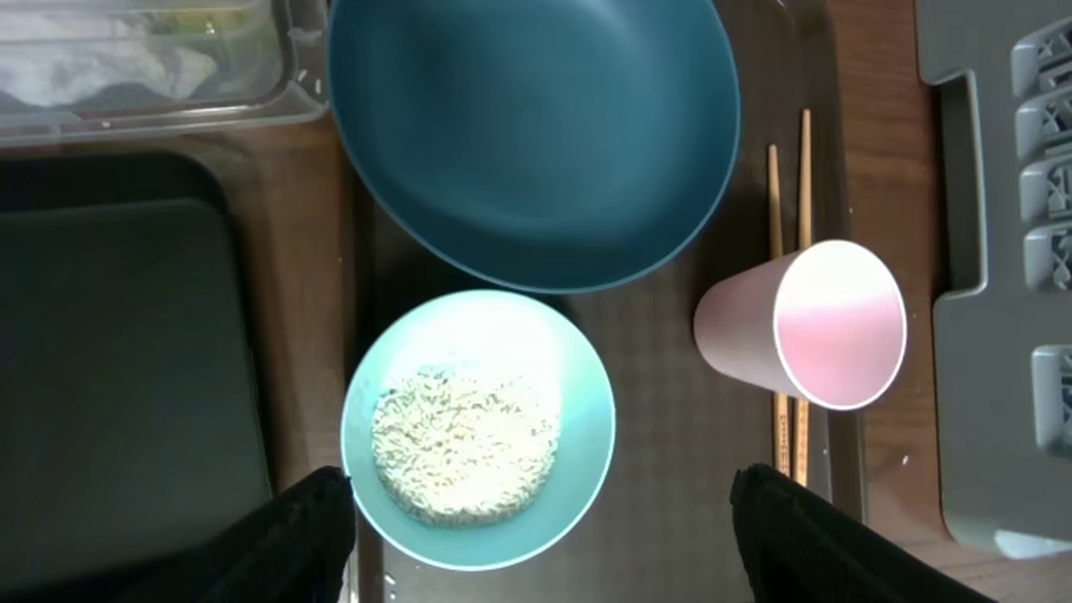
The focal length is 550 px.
Can you estimate how wide the light-blue bowl at (478,329) actually is? Reply in plain English. The width across the light-blue bowl at (478,329) works out to 0.119 m.
